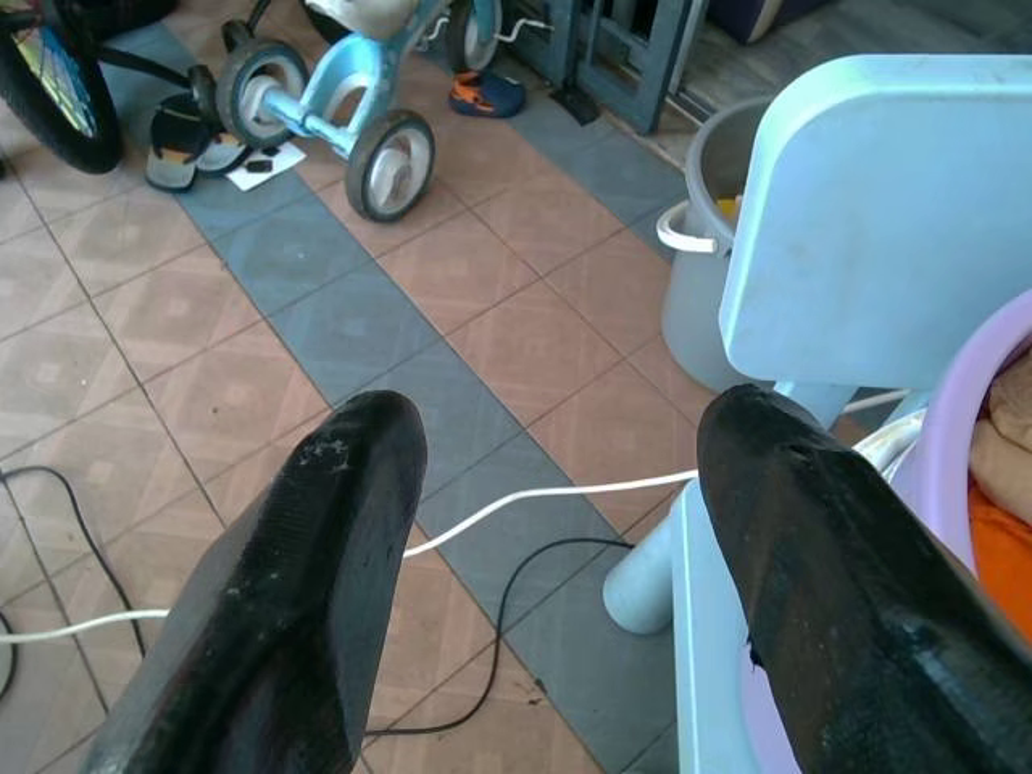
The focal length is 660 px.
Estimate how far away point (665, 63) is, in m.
1.107
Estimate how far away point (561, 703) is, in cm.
76.6
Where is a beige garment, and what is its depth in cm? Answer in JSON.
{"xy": [1002, 466], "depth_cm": 29.6}
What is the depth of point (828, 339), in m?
0.374
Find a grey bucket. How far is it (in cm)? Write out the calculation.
Location: (721, 145)
Edges: (697, 379), (717, 114)
Size in the image = sqrt((717 - 697)^2 + (379 - 114)^2) = 266 px
Actual size ≈ 36.2 cm
Distance from the camera = focal length * actual size / size in the image = 660 * 36.2 / 266 = 89.8 cm
